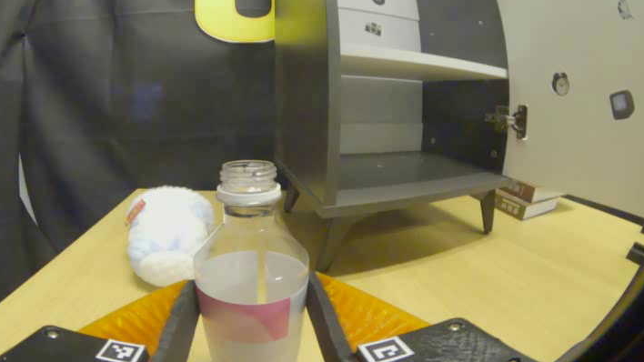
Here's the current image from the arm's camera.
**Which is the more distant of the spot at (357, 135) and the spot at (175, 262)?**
The spot at (357, 135)

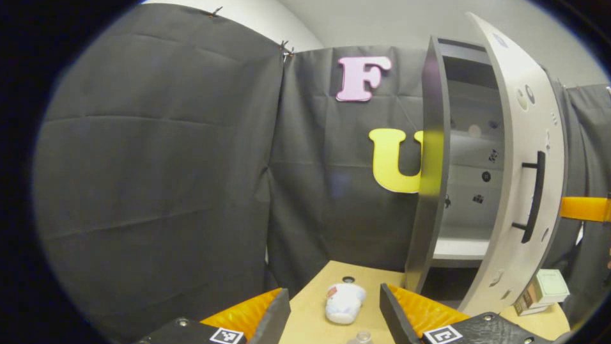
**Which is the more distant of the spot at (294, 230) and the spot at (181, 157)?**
The spot at (294, 230)

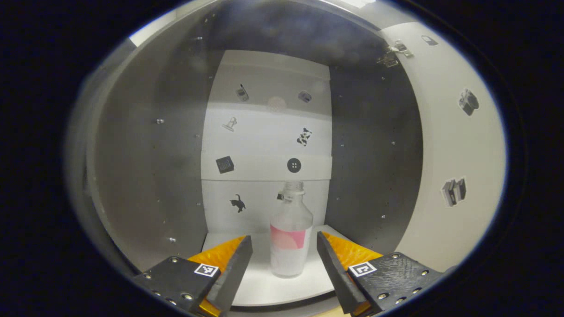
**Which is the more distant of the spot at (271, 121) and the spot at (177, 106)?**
The spot at (271, 121)

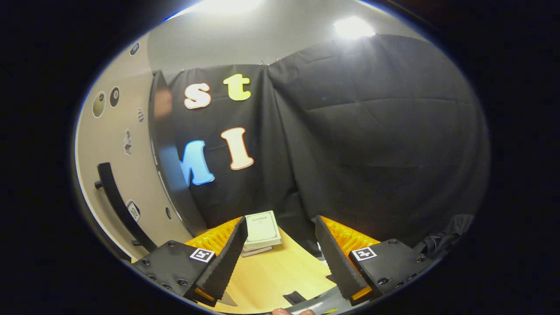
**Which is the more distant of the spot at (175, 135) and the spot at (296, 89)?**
The spot at (296, 89)

